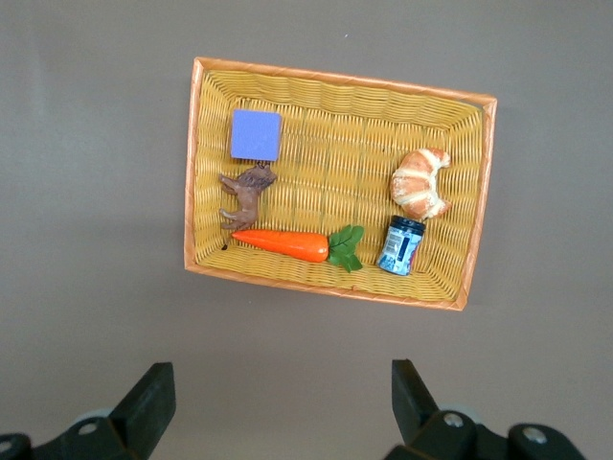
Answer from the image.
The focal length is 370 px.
Input: Fingertips: closer than 62 cm to the croissant? Reply YES or NO.
Output: YES
Input: Is the target, the yellow basket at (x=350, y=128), left or right of where the fingers are?
Output: Pretty sure it's right.
Input: Tell me the along-axis distance from the gripper's tips to the yellow basket.
Output: The yellow basket: 39.3 cm.
